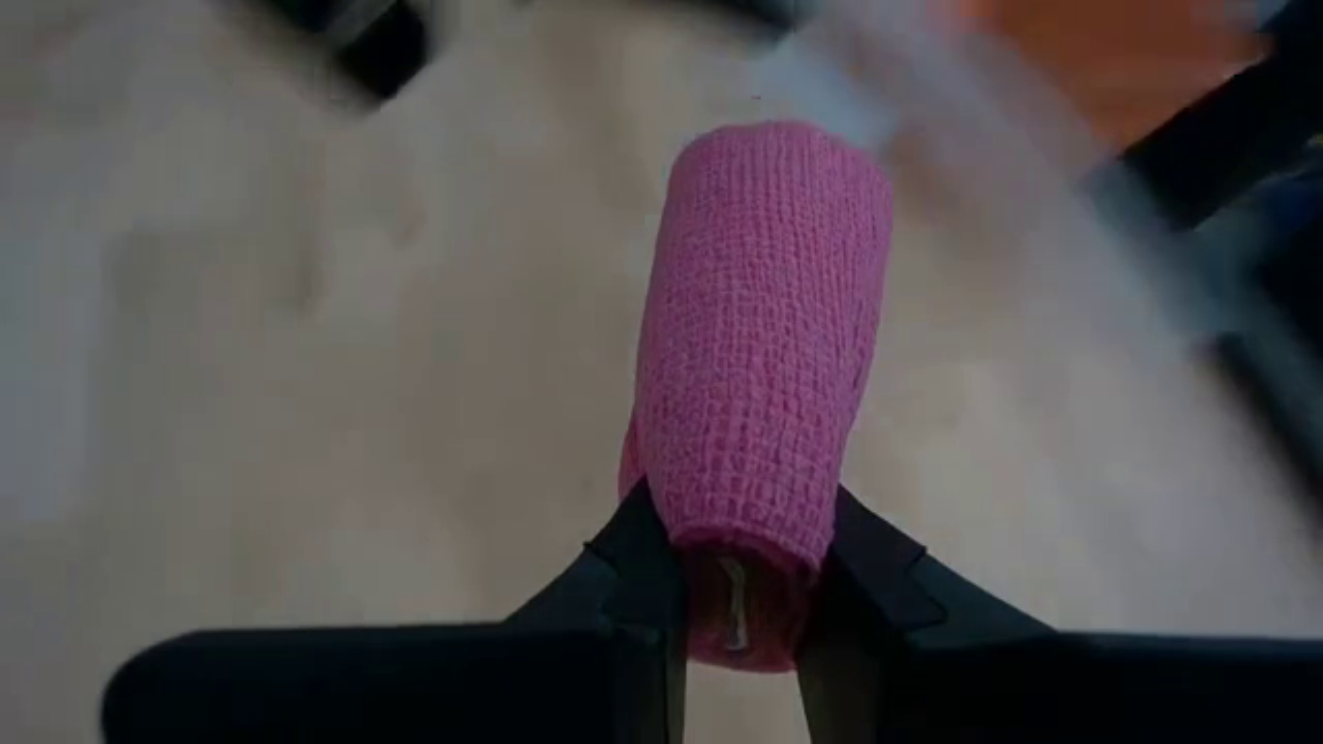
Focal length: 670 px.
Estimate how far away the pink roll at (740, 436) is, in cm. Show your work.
Physical size ≈ 9.3 cm
Endpoints: (701, 659), (796, 122)
Size in the image = √((796 - 701)² + (659 - 122)²) = 545 px
Depth = focal length × physical size / size in the image = 670 × 9.3 / 545 = 11.4 cm
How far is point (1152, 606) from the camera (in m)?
0.339
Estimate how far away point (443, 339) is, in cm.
31.5
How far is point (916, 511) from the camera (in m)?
0.332
